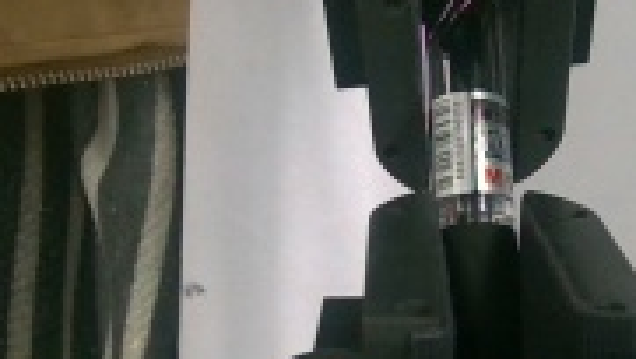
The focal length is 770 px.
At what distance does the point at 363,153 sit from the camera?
0.20 metres

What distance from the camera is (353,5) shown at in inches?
3.66

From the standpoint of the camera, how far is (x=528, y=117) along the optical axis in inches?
4.57

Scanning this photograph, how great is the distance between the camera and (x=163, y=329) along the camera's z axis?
215mm

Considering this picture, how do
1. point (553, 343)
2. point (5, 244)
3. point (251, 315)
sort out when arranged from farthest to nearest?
point (5, 244)
point (251, 315)
point (553, 343)

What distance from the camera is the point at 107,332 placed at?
0.24m

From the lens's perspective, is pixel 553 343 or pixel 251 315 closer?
pixel 553 343

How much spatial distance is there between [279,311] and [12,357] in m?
0.08

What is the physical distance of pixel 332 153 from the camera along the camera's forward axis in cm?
20.4

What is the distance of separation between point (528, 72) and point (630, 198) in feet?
0.39

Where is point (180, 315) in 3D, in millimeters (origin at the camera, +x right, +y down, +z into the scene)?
(-35, 35, 200)

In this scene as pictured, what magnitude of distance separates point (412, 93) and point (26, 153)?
0.16 m

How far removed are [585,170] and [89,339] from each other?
0.16m

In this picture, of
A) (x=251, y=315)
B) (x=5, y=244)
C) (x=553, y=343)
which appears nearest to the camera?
(x=553, y=343)

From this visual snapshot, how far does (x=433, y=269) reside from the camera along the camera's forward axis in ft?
0.25

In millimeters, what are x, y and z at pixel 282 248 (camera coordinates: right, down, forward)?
(-9, 18, 201)

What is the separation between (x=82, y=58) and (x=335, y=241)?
0.289ft

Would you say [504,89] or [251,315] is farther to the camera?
[251,315]

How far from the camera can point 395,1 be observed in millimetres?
88

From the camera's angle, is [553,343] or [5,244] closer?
[553,343]

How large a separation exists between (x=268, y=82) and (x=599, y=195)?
0.09 metres

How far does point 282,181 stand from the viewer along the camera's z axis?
20.4cm

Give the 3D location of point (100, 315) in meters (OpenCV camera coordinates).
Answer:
(-0.068, 0.043, 0.247)
